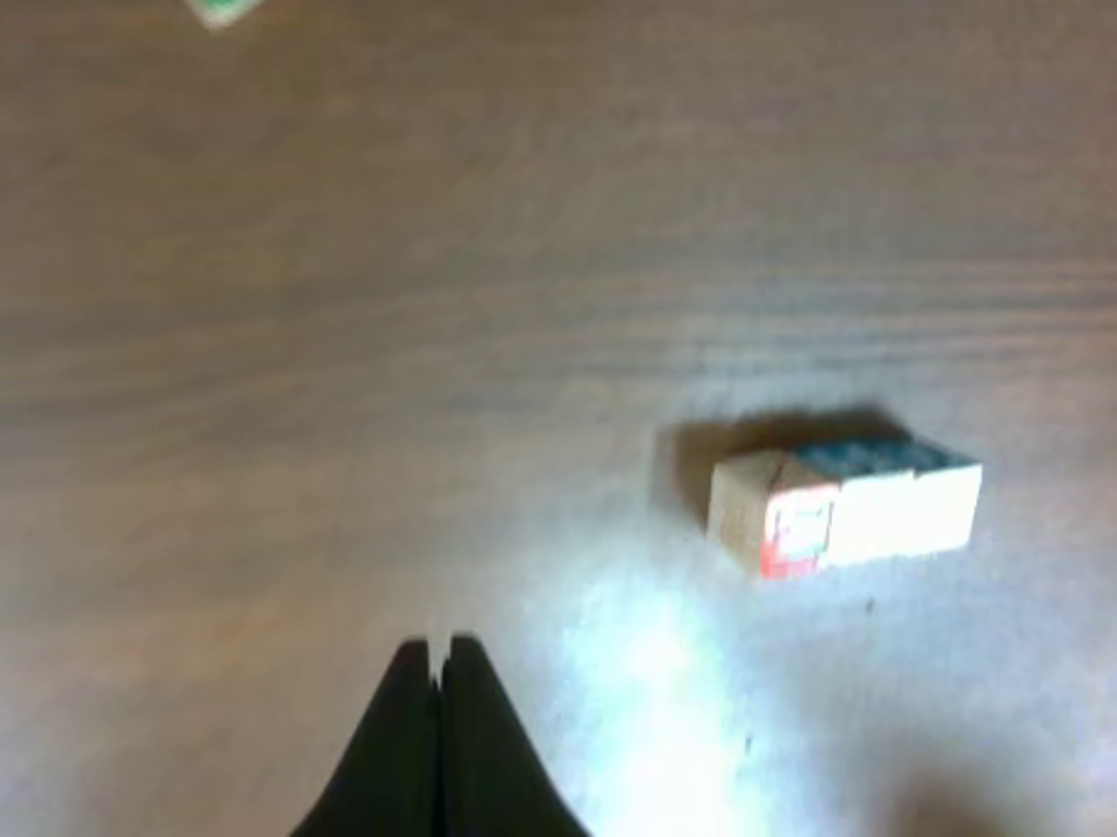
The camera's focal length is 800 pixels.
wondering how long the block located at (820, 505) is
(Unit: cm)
9.7 cm
